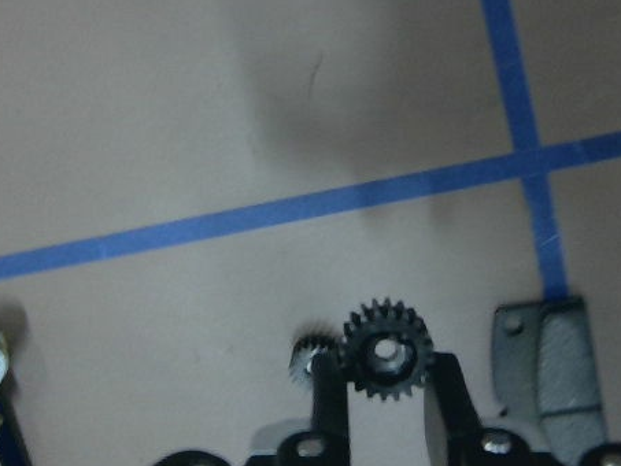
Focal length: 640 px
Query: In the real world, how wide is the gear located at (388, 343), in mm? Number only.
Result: 22
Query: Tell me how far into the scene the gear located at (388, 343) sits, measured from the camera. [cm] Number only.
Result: 16.3
